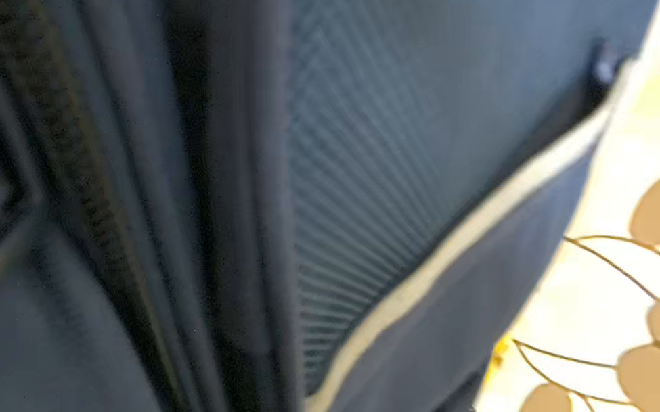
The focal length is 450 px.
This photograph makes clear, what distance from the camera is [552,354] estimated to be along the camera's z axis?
673 mm

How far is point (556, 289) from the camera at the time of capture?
68.8 centimetres

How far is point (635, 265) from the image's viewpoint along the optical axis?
0.659 metres

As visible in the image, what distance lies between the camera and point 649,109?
2.254 feet

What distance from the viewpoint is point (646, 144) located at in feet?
2.235
